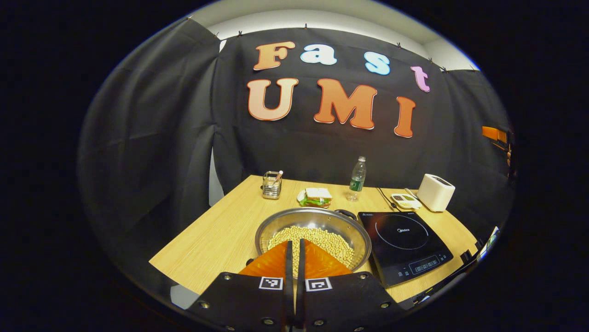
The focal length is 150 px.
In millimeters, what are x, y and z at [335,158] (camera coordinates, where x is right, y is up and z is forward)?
(236, 67, 841)

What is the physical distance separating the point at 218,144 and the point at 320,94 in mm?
716

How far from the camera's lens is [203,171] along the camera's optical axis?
0.78 metres

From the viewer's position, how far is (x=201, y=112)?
0.71 m

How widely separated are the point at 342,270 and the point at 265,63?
1060mm

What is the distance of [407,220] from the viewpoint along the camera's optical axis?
39.1 cm

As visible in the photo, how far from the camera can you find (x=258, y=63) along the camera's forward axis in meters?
0.69

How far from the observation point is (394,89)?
23.88 inches

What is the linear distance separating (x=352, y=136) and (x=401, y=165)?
39.5 centimetres

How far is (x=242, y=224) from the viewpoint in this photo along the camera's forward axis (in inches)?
16.06

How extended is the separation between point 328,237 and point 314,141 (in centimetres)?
61.3

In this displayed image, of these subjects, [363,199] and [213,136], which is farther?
[213,136]

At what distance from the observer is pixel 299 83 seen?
0.71 m

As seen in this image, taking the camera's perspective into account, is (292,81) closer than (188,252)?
No

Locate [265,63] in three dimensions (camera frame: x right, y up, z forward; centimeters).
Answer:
(-19.2, 75.4, 68.7)

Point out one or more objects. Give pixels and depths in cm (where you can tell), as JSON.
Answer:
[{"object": "white toaster", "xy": [435, 192]}, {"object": "plastic water bottle", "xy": [357, 179]}, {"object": "pot", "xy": [276, 227], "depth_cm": 35.9}, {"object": "induction cooktop", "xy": [405, 246], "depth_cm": 26.6}, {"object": "small glass holder", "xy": [272, 184]}, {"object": "plate", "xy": [301, 197], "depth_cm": 62.2}]

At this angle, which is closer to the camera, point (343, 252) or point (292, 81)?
point (343, 252)

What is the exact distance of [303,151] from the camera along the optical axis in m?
0.86
